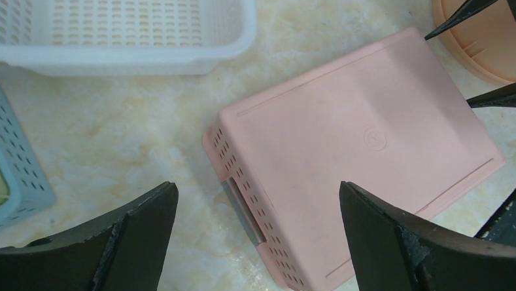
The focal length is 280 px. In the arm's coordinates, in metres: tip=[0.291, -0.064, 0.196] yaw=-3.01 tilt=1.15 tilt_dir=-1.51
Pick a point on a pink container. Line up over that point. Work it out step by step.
Pink container: at (369, 122)
Spot straight below the gripper: (232, 212)
Error right in the picture ≈ 0.131 m
Error up in the picture ≈ 0.085 m
Picture right, in the arm's axes = (cos(yaw), sin(yaw)) = (cos(-3.01), sin(-3.01)) = (-0.991, -0.131)
Picture up, in the arm's axes = (-sin(yaw), cos(yaw)) = (0.131, -0.991)
Move = error right × picture right + error up × picture up = 0.131 × (-0.991, -0.131) + 0.085 × (0.131, -0.991) = (-0.119, -0.101) m
New position = tip + move = (0.291, -0.064) + (-0.119, -0.101) = (0.172, -0.165) m
Length of the move = √((-0.119)² + (-0.101)²) = 0.156 m
Lined up before moving (within 0.02 m)? 0.156 ≥ 0.02, so no
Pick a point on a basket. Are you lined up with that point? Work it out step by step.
Basket: at (57, 35)
Spot straight below the gripper: (232, 212)
Error right in the picture ≈ -0.213 m
Error up in the picture ≈ 0.200 m
Picture right, in the arm's axes = (cos(yaw), sin(yaw)) = (cos(-3.01), sin(-3.01)) = (-0.991, -0.131)
Picture up, in the arm's axes = (-sin(yaw), cos(yaw)) = (0.131, -0.991)
Move = error right × picture right + error up × picture up = -0.213 × (-0.991, -0.131) + 0.200 × (0.131, -0.991) = (0.237, -0.170) m
New position = tip + move = (0.291, -0.064) + (0.237, -0.170) = (0.528, -0.234) m
Length of the move = √(0.237² + (-0.170)²) = 0.292 m
Lined up (within 0.02 m)? 0.292 ≥ 0.02, so no
